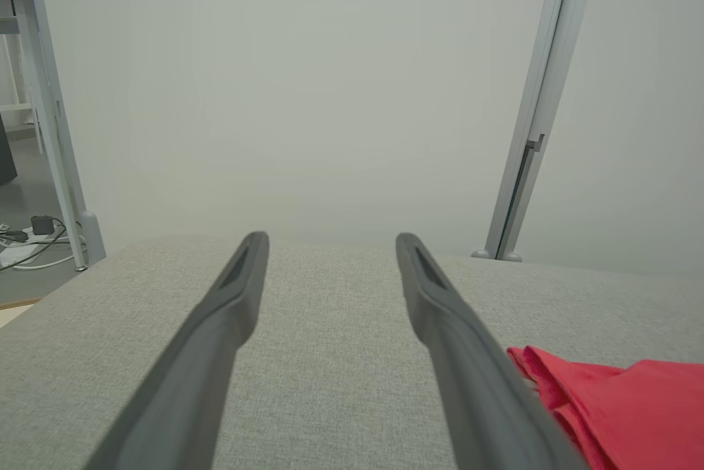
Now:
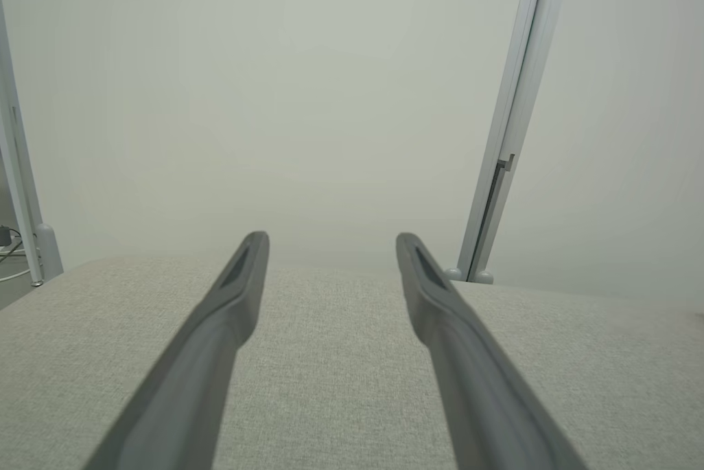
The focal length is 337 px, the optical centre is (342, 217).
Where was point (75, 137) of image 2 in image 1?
[114, 129]
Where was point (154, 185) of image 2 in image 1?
[188, 173]
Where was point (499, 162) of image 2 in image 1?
[528, 143]
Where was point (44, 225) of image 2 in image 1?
[87, 212]
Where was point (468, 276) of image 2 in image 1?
[496, 255]
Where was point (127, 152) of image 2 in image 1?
[163, 142]
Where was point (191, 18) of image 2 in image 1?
[221, 8]
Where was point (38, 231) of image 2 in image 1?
[81, 219]
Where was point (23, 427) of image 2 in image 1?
[100, 381]
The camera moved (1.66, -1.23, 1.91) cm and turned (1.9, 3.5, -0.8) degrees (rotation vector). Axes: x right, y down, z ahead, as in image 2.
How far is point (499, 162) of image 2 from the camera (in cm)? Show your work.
Same point in image 1: (528, 143)
Lens distortion: small
With the camera's turn undone = (528, 143) rotated by (-1.9, -3.5, 0.8) degrees = (502, 159)
Shift in x = 502 - 499 = 3 px, too small to triangulate
Estimated depth ≈ 69.9 cm
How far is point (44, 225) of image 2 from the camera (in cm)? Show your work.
Same point in image 1: (87, 212)
Lens distortion: too large to triangulate
Estimated depth ≈ 83.0 cm
